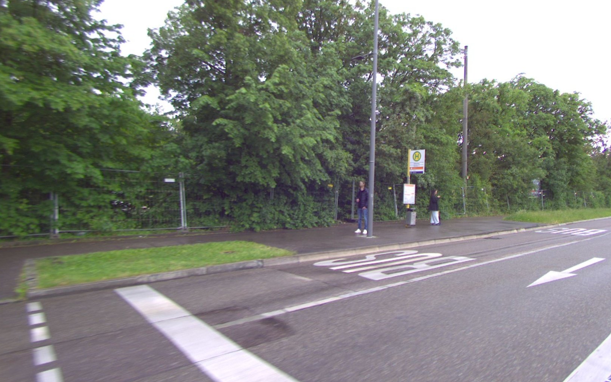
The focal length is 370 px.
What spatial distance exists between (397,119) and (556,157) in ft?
96.5

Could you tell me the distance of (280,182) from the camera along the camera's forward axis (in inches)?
617

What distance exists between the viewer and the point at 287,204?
1528 cm

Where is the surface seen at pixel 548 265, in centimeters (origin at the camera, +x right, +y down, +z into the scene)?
(540, 159, 797)

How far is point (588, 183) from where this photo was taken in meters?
42.1

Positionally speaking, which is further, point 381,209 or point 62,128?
point 381,209

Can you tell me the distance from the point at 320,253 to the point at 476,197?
65.2 feet

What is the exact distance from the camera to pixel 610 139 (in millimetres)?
55181

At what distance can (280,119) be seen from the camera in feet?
45.2

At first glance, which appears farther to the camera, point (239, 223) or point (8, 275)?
point (239, 223)

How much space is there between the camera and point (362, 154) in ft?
58.1

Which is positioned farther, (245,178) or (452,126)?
(452,126)

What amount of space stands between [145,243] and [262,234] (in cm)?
383

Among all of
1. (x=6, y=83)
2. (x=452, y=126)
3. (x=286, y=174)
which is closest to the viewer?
(x=6, y=83)

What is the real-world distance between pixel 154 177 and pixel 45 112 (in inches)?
177

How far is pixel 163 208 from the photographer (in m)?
13.0

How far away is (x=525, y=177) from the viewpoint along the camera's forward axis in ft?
104

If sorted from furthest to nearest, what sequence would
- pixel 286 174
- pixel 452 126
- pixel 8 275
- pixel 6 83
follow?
pixel 452 126
pixel 286 174
pixel 6 83
pixel 8 275

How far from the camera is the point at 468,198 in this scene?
2495cm

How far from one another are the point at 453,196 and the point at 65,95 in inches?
810

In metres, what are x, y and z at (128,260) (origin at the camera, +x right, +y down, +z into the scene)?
(-3.70, 1.41, 7.91)

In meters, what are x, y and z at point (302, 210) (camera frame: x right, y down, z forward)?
(-0.11, 0.77, 15.54)

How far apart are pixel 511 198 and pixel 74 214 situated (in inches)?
1143
